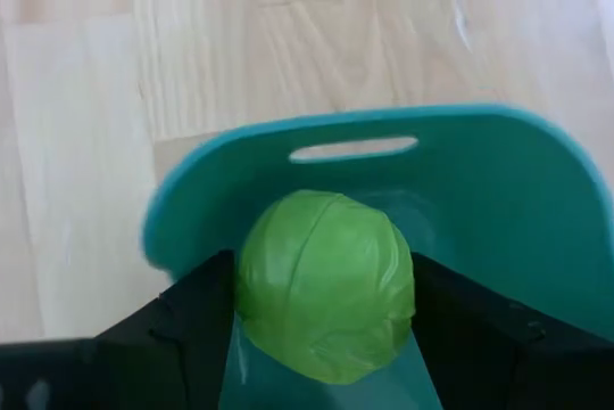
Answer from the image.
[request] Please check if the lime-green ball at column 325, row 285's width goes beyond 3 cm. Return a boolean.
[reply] true
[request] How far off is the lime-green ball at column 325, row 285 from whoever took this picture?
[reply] 0.09 m or so.
